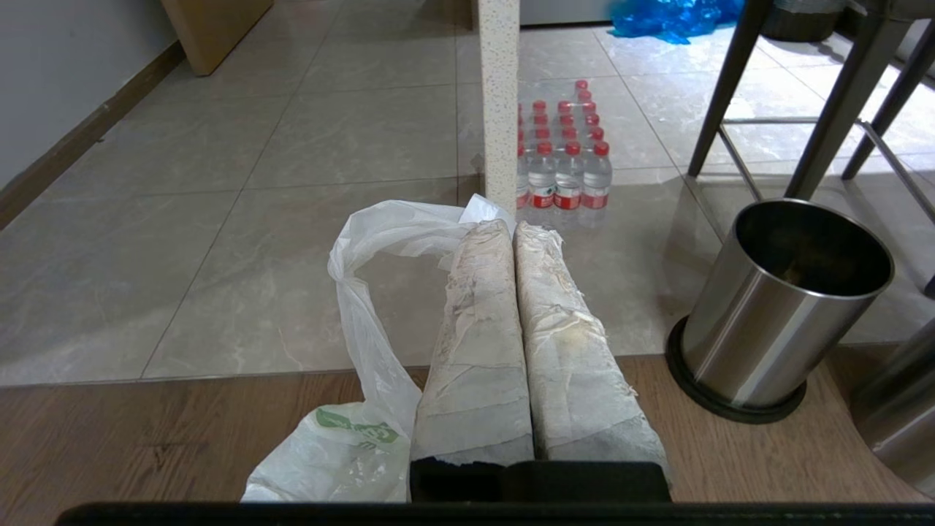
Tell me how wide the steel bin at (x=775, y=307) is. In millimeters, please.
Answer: 198 millimeters
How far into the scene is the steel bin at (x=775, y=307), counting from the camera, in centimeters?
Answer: 62.7 centimeters
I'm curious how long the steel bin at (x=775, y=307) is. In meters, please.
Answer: 0.334 meters
